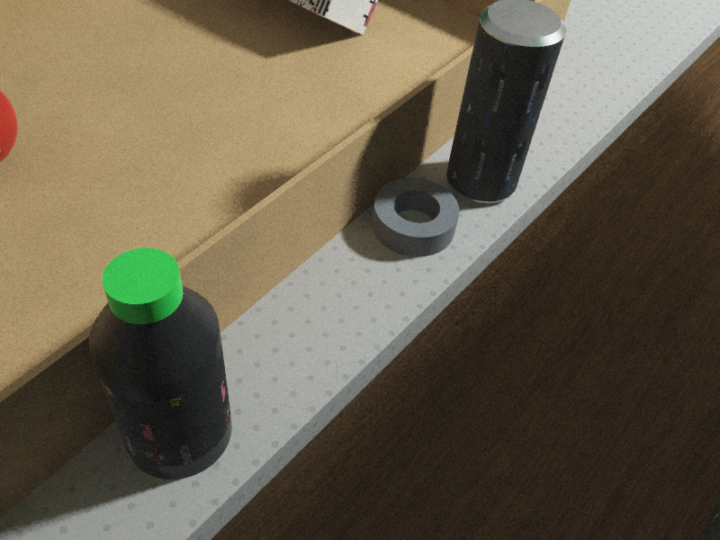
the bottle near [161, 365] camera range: 29.3 cm.
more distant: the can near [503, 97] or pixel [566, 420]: Pixel [566, 420].
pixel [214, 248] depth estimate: 37.2 cm.
